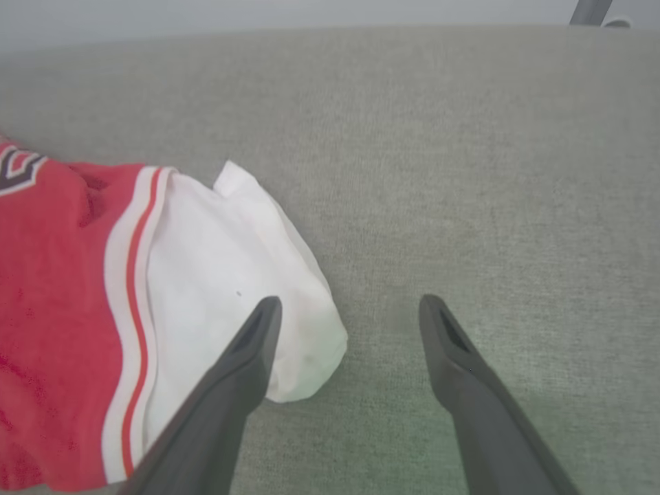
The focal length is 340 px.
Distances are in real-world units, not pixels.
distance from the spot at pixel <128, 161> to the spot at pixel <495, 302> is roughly 0.24 m
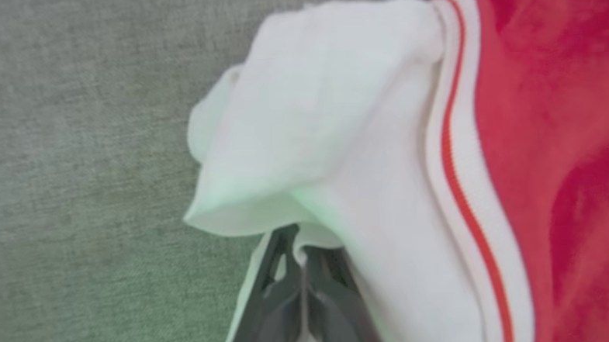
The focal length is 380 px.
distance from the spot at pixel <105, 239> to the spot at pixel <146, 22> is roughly 0.07 m
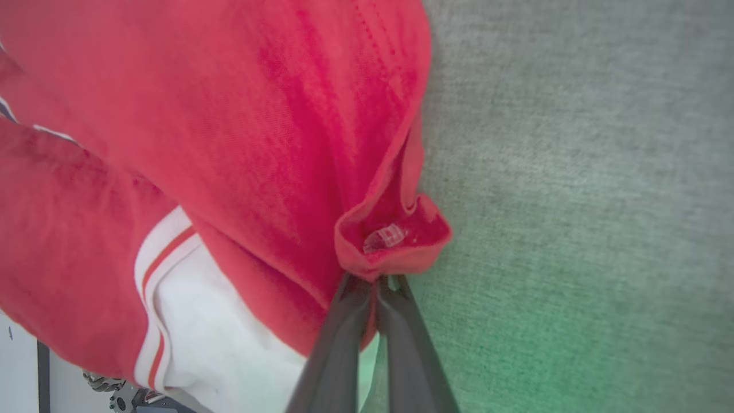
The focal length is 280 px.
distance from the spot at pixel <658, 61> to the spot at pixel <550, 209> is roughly 0.05 m
